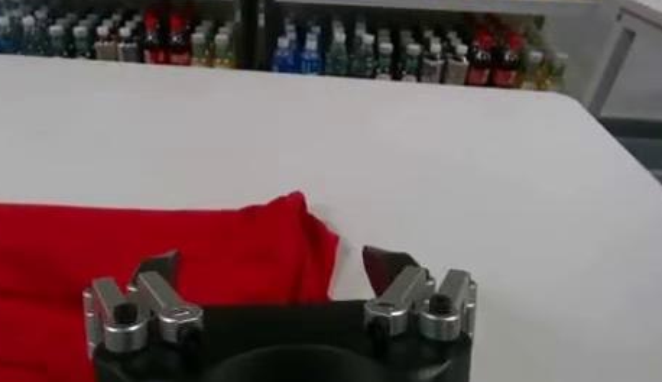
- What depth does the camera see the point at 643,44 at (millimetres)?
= 2100
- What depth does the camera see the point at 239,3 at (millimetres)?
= 1240
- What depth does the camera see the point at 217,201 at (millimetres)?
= 398
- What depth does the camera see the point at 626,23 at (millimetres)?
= 1195
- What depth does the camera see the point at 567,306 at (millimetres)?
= 345
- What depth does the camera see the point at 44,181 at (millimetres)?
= 397
